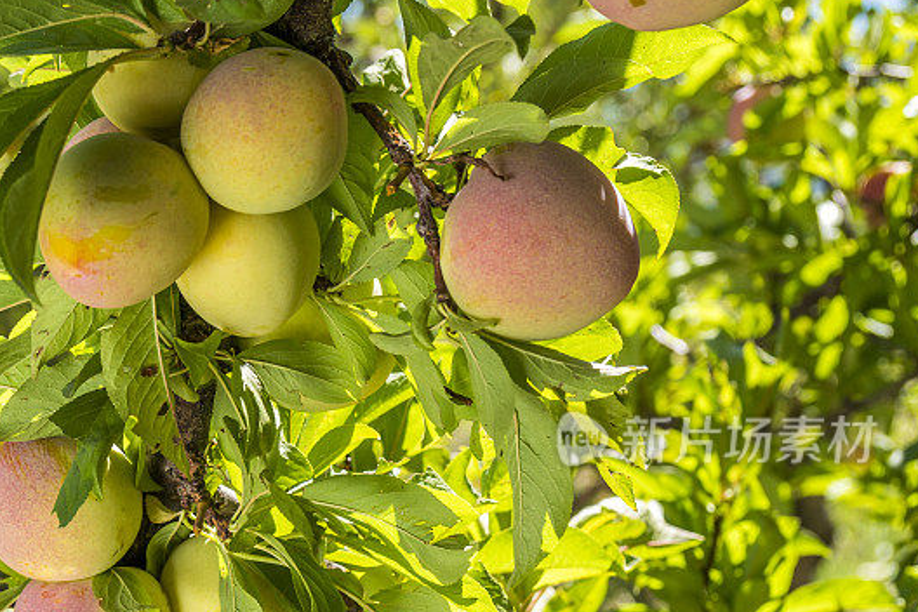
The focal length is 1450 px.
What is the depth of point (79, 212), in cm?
37.4
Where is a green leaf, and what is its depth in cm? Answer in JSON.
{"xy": [19, 28], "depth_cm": 36.6}
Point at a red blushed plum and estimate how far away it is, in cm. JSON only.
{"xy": [539, 242], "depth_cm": 38.7}
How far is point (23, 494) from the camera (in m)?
0.454
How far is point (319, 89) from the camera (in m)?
0.388
